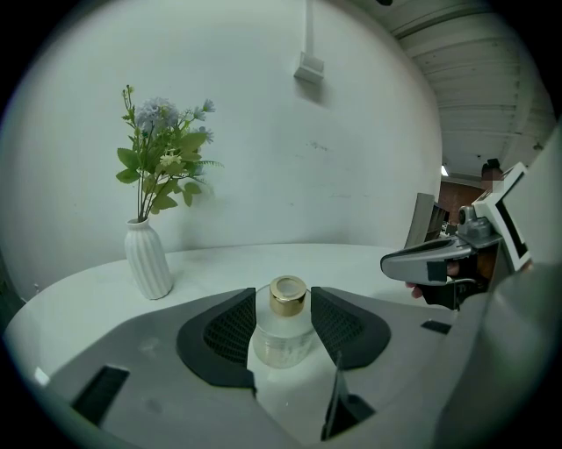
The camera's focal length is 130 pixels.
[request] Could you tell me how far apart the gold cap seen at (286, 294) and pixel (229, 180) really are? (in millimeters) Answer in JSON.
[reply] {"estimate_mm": 298}
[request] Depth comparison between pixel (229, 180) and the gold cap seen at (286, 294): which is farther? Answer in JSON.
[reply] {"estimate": "pixel (229, 180)"}
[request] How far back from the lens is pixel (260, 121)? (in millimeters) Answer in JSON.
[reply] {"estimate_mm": 287}
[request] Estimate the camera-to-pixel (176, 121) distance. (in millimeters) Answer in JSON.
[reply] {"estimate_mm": 126}
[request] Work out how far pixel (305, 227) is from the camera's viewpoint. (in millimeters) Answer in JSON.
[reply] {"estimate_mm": 419}
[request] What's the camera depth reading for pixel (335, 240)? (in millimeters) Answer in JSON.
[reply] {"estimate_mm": 482}
